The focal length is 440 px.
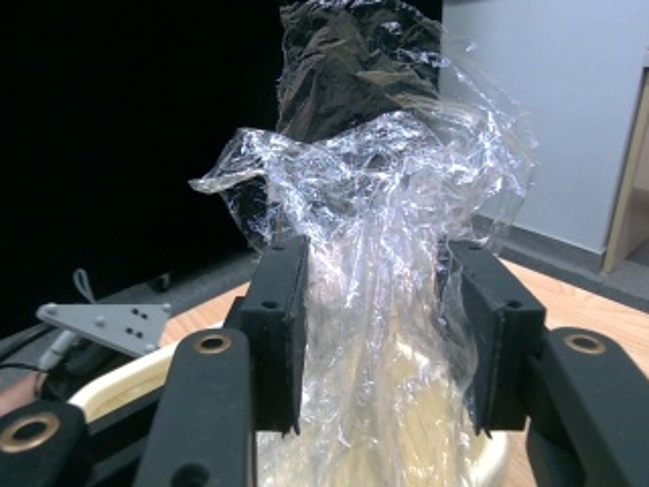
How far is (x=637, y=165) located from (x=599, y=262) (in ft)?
1.22

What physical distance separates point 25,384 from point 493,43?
1658 millimetres

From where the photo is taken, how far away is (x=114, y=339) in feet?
0.91

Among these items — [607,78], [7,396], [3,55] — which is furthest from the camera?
[607,78]

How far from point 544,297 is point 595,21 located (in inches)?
46.41

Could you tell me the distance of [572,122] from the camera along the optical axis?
4.639ft

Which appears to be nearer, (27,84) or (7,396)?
(7,396)

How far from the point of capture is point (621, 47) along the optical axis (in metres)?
1.23

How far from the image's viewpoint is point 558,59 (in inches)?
53.98

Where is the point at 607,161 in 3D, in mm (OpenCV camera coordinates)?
(906, -263, 1378)

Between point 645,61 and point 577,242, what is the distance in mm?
628

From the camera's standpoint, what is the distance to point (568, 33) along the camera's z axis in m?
1.32

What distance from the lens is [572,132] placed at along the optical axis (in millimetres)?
1427

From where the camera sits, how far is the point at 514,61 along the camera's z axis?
148.6 centimetres

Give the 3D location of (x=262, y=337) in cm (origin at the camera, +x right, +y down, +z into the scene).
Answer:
(-1.0, 1.6, 7.4)

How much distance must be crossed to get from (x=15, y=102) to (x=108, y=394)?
1000 millimetres

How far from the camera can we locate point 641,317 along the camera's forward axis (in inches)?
17.19

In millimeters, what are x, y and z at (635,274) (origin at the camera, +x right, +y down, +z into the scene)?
(1083, 110, 1494)

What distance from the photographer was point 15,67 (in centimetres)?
94.1

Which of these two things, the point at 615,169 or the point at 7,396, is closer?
the point at 7,396

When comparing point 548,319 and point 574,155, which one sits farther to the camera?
point 574,155

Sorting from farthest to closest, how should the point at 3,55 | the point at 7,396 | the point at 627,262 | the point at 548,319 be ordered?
1. the point at 627,262
2. the point at 3,55
3. the point at 548,319
4. the point at 7,396

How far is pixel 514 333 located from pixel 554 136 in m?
1.64
